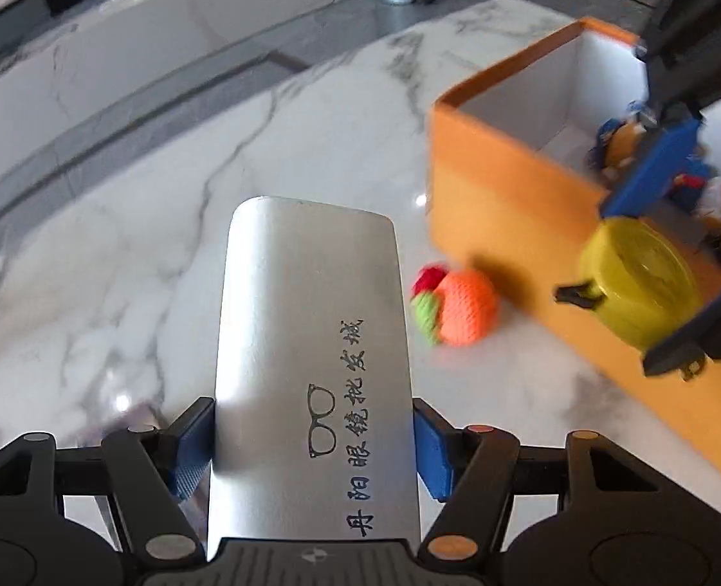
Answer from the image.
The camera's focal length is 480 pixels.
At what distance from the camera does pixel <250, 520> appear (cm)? 11.3 centimetres
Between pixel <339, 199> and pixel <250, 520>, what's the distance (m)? 0.298 metres
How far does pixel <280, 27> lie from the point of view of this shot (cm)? 154.2 centimetres
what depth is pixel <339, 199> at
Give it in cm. 37.9 centimetres
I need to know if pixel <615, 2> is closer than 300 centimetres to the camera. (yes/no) yes
